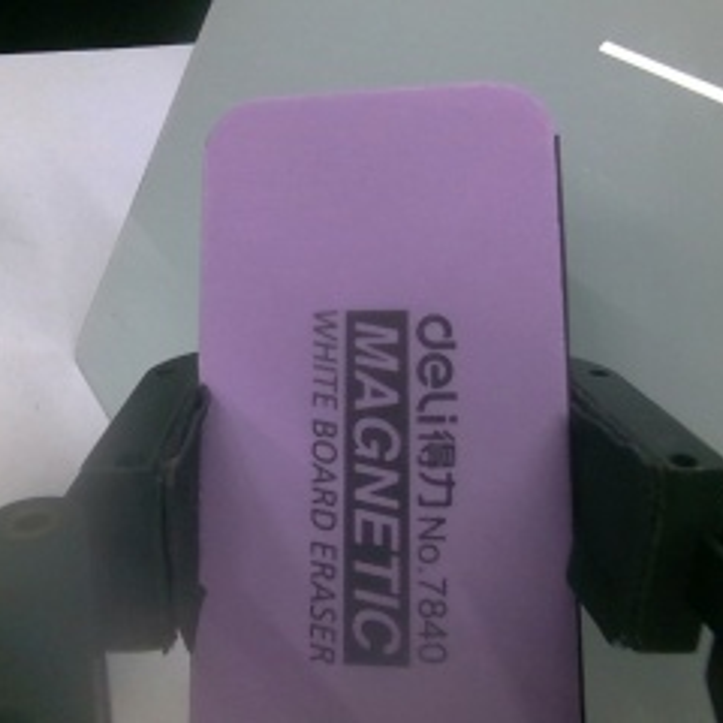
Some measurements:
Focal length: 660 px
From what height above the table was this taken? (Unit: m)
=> 0.182 m
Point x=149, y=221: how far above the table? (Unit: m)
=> 0.061 m
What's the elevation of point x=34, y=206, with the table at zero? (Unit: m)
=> 0.000 m
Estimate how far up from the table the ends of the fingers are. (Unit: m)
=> 0.103 m
